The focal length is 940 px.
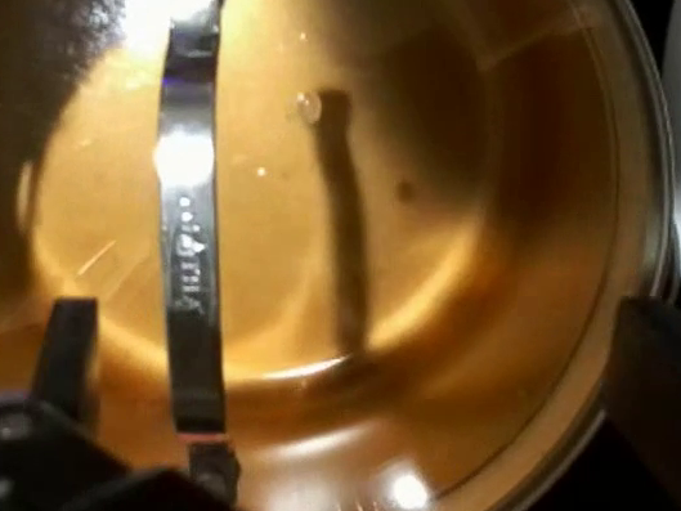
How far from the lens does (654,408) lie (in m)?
0.156

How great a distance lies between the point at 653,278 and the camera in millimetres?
253

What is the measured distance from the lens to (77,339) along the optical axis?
0.444 feet

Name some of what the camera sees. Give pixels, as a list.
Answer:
- pot (437, 81)

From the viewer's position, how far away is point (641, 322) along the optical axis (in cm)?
15.9

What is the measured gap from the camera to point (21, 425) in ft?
0.362

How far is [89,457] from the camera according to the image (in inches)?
4.16
